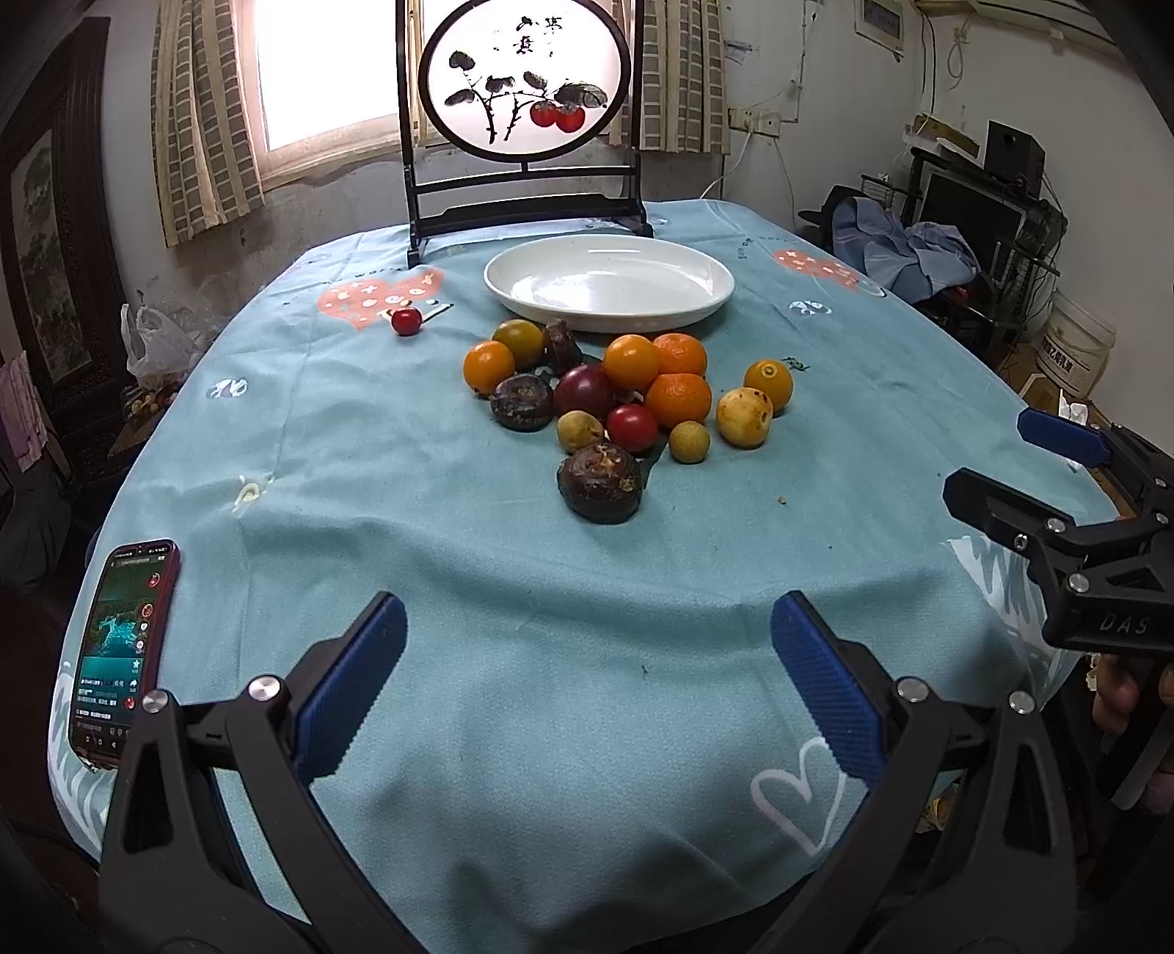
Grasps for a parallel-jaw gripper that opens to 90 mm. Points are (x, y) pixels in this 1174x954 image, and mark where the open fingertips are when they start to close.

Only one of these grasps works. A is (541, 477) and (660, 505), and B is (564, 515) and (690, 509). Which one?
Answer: A

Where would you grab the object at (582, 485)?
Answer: [[539, 484], [660, 487]]

